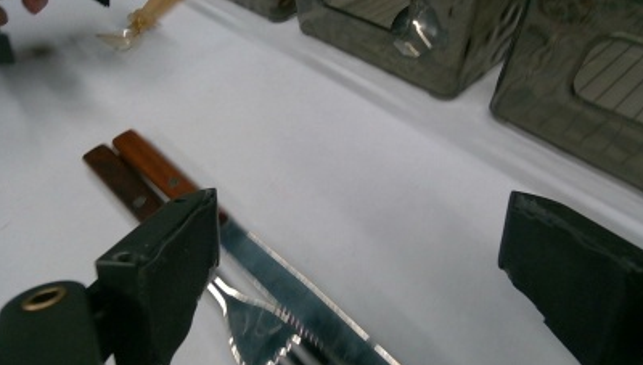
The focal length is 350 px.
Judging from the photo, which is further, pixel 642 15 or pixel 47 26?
pixel 47 26

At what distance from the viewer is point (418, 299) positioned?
0.139 metres

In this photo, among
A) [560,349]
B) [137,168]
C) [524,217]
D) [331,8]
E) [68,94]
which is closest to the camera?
[524,217]

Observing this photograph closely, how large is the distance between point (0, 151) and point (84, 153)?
0.210 feet

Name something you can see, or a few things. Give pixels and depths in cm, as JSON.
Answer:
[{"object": "knife blade", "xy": [306, 301], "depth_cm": 14.3}]

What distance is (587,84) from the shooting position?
0.672ft

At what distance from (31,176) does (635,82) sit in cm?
36.7

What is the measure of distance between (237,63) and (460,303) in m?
0.226

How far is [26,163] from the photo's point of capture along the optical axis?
221mm

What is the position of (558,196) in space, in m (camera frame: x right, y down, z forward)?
(0.112, 0.007, 0.162)

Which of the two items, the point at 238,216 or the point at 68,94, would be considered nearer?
the point at 238,216

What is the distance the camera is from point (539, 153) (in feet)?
0.589

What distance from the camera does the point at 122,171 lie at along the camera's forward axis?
19.0 cm

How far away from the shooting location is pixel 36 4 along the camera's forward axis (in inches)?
10.97

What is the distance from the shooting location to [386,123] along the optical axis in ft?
0.679

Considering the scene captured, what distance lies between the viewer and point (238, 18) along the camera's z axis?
0.319 metres

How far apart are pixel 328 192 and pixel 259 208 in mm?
36

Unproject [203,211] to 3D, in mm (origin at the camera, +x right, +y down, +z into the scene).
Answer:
(-28, 7, 82)
